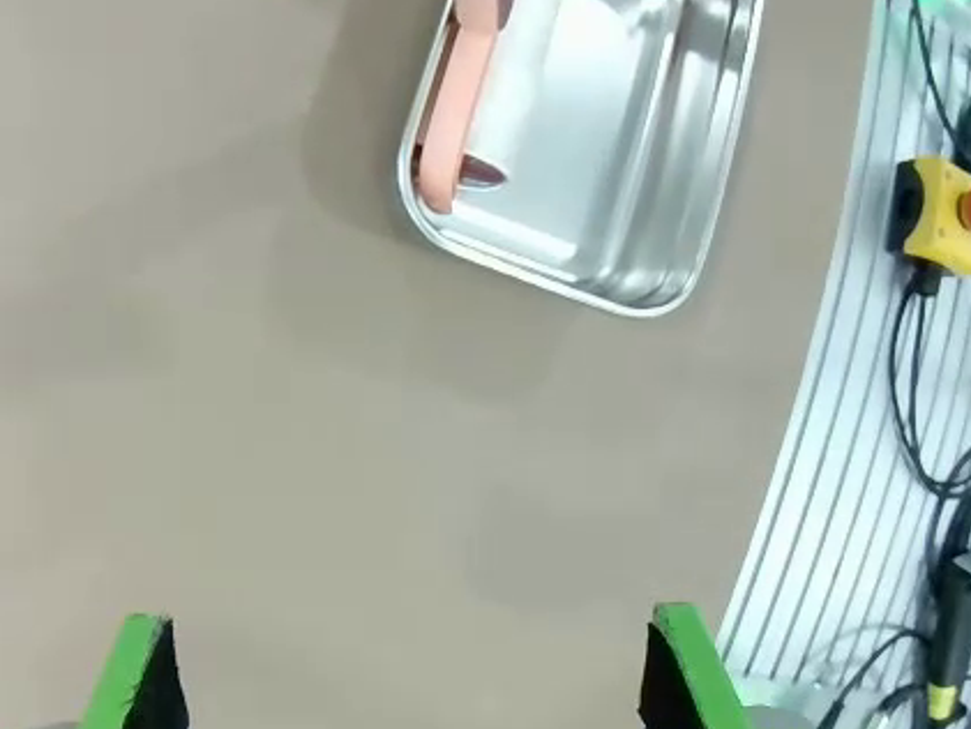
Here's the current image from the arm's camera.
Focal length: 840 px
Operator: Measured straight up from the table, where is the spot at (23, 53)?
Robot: Its height is 0mm.
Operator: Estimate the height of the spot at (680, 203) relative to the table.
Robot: It's 37mm up.
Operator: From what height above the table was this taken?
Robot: It's 326mm up.
